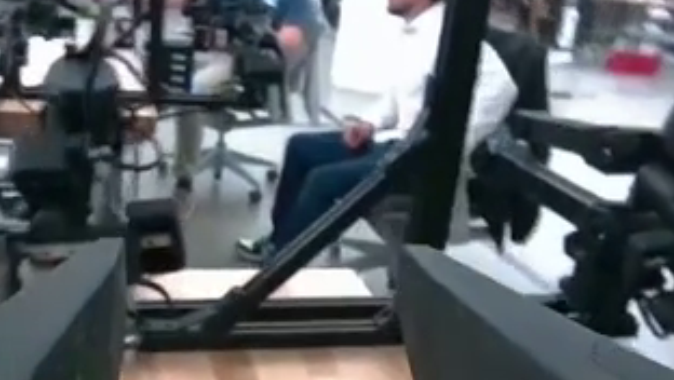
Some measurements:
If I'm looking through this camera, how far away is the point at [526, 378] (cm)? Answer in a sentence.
Seen from the camera, the point at [526, 378] lies at a depth of 7.8 cm.
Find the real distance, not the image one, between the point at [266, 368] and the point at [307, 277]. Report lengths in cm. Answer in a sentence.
The point at [307, 277] lies at a distance from the point at [266, 368] of about 22.3 cm.
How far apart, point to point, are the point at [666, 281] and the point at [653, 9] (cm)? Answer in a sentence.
The segment joining the point at [666, 281] and the point at [653, 9] has a length of 487.3 cm.
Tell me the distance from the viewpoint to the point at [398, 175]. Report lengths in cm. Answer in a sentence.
The camera sees the point at [398, 175] at a depth of 74.9 cm.
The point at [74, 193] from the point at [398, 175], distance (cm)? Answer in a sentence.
Measured point to point, the point at [74, 193] and the point at [398, 175] are 35.4 cm apart.
